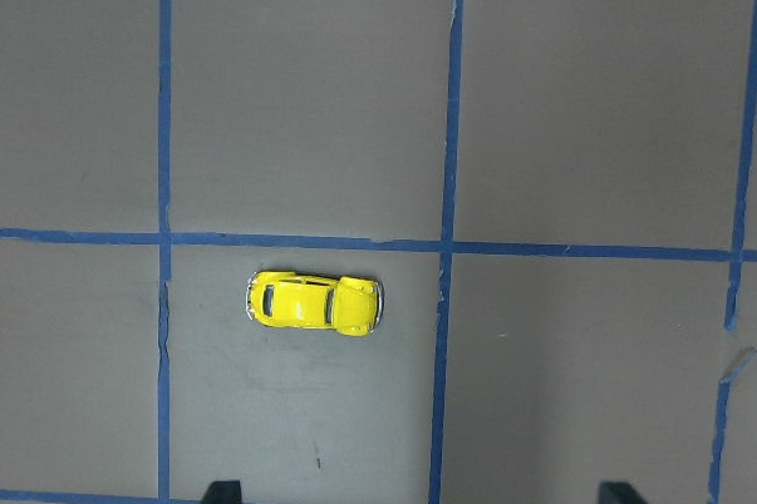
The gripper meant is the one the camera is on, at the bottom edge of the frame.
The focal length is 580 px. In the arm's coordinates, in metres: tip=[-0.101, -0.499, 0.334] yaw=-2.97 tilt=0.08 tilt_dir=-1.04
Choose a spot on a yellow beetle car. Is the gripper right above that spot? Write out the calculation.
Yellow beetle car: pixel (345, 304)
Spot straight below the gripper: (398, 337)
Gap right in the picture ≈ -0.042 m
Gap up in the picture ≈ 0.032 m
Picture right, in the arm's axes = (cos(yaw), sin(yaw)) = (cos(-2.97), sin(-2.97)) = (-0.985, -0.171)
Picture up, in the arm's axes = (-sin(yaw), cos(yaw)) = (0.171, -0.985)
Move = gap right × picture right + gap up × picture up = -0.042 × (-0.985, -0.171) + 0.032 × (0.171, -0.985) = (0.047, -0.024) m
Goal = tip + move = (-0.101, -0.499) + (0.047, -0.024) = (-0.054, -0.523) m
Distance to move = √(0.047² + (-0.024)²) = 0.053 m
Lined up (within 0.02 m)? 0.053 ≥ 0.02, so no
